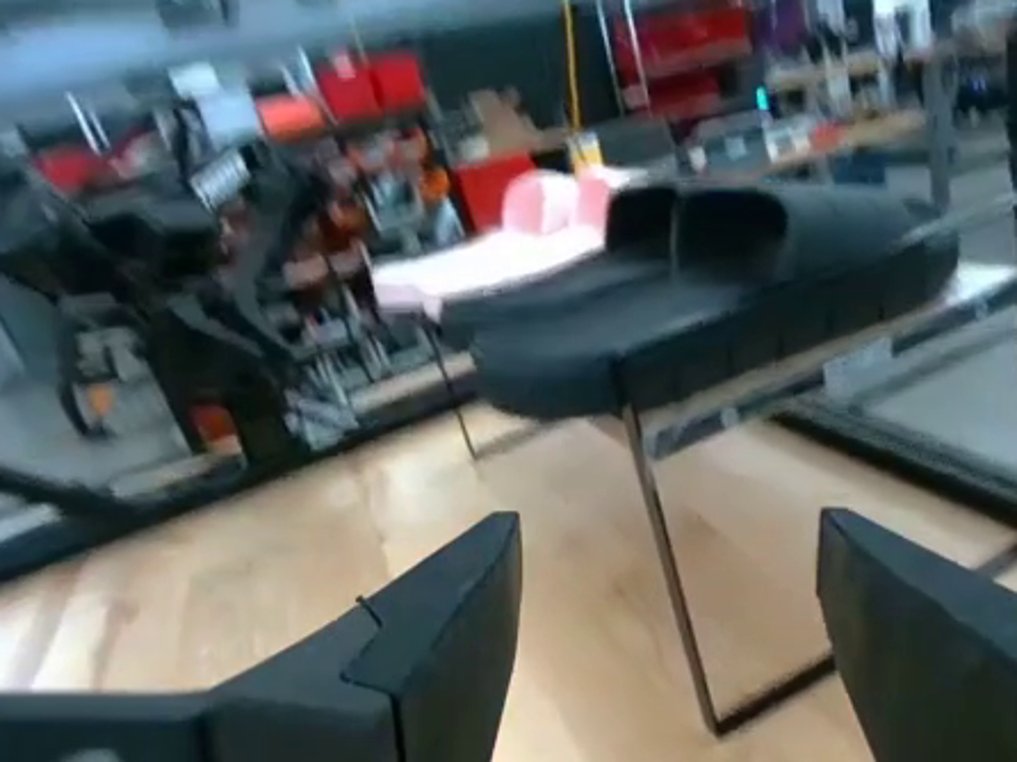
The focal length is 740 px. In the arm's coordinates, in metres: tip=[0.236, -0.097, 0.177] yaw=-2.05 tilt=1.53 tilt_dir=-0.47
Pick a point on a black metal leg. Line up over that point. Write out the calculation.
Black metal leg: at (792, 685)
Spot straight below the gripper: below the picture
Gap right in the picture ≈ 0.032 m
Gap up in the picture ≈ 0.162 m
Picture right, in the arm's axes = (cos(yaw), sin(yaw)) = (cos(-2.05), sin(-2.05)) = (-0.461, -0.887)
Picture up, in the arm's axes = (-sin(yaw), cos(yaw)) = (0.887, -0.461)
Move = gap right * picture right + gap up * picture up = 0.032 * (-0.461, -0.887) + 0.162 * (0.887, -0.461) = (0.129, -0.103) m
Target = tip + move = (0.236, -0.097) + (0.129, -0.103) = (0.365, -0.200) m
Distance to move = sqrt(0.129^2 + (-0.103)^2) = 0.165 m
Lined up already (within 0.02 m)? 0.165 >= 0.02, so no
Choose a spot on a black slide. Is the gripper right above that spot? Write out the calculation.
Black slide: at (803, 265)
Spot straight below the gripper: below the picture
Gap right in the picture ≈ 0.066 m
Gap up in the picture ≈ 0.184 m
Picture right, in the arm's axes = (cos(yaw), sin(yaw)) = (cos(-2.05), sin(-2.05)) = (-0.461, -0.887)
Picture up, in the arm's axes = (-sin(yaw), cos(yaw)) = (0.887, -0.461)
Move = gap right * picture right + gap up * picture up = 0.066 * (-0.461, -0.887) + 0.184 * (0.887, -0.461) = (0.133, -0.143) m
Target = tip + move = (0.236, -0.097) + (0.133, -0.143) = (0.369, -0.240) m
Distance to move = sqrt(0.133^2 + (-0.143)^2) = 0.195 m
Lined up (within 0.02 m)? 0.195 >= 0.02, so no
